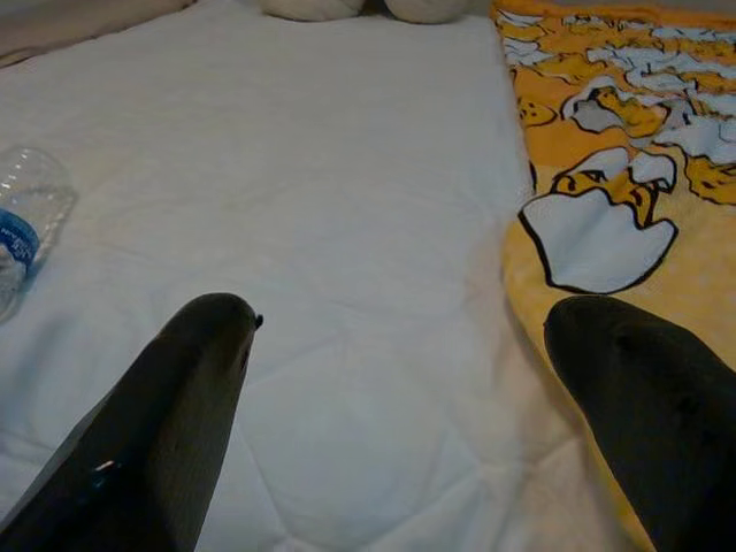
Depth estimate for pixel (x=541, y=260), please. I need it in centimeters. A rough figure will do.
33 cm
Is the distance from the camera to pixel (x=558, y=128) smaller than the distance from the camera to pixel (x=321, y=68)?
yes
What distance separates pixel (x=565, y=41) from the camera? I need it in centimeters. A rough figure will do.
86 cm
